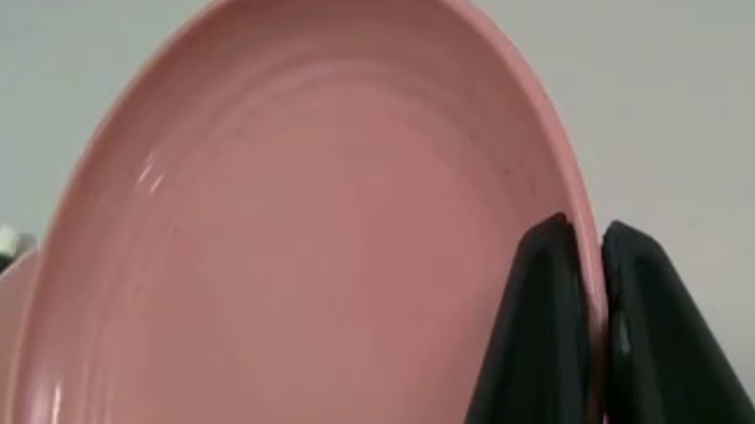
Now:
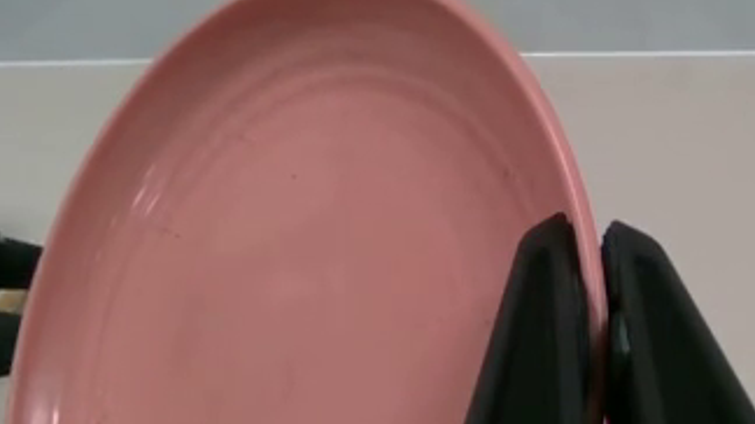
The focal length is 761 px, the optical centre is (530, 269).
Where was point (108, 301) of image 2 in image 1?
moved
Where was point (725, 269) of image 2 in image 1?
[663, 161]
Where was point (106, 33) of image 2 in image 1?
out of view
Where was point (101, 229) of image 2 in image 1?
moved
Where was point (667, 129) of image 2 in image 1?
[595, 11]
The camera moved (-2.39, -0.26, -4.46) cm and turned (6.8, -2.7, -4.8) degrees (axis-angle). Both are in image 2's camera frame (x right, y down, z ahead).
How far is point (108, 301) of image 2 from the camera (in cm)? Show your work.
Match in image 1: it moved, so can't triangulate
Estimated depth ≈ 18.6 cm
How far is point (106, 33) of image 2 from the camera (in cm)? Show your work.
Match in image 1: out of view, so can't triangulate
Estimated depth ≈ 93.5 cm
